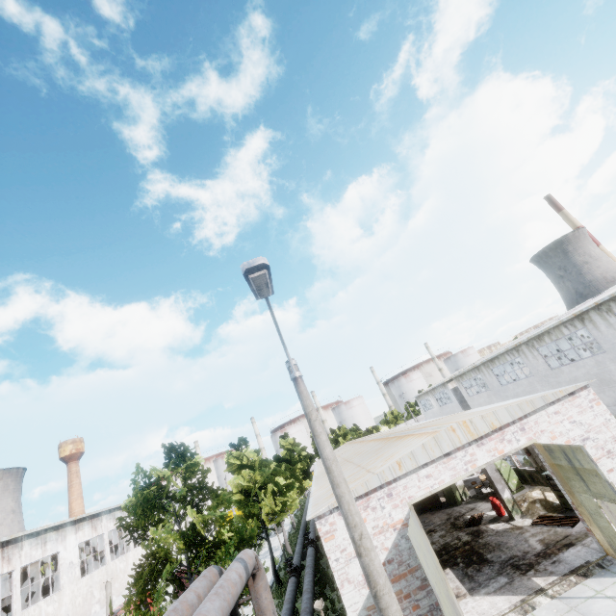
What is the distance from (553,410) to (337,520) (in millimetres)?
9799

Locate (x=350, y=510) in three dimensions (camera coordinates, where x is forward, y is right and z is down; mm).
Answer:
(5711, 794, 3757)

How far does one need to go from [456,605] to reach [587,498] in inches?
223

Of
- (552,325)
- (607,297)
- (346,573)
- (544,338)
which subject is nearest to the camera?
(346,573)

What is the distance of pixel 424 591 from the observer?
10.4 meters

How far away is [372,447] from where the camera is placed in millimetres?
21578

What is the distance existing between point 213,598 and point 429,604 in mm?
8336

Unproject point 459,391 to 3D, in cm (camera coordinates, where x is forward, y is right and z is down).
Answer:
(4566, 2247, 1234)

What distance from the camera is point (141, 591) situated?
905 centimetres

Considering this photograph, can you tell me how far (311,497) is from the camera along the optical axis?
52.6 ft

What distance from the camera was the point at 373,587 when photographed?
5.25 metres

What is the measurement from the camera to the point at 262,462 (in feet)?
78.5

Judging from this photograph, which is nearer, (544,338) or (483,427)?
(483,427)

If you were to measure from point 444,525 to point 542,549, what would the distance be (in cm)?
737

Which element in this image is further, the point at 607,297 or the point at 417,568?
the point at 607,297

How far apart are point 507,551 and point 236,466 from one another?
17.8 metres

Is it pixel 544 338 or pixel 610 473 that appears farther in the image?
pixel 544 338

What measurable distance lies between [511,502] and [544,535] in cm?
259

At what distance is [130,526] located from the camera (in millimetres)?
9797

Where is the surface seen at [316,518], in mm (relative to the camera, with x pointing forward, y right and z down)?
(11375, 302, 7767)

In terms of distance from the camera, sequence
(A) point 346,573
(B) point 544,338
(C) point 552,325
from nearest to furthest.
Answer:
(A) point 346,573, (C) point 552,325, (B) point 544,338

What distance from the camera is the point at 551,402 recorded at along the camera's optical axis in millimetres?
12773

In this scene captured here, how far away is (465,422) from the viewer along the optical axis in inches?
486
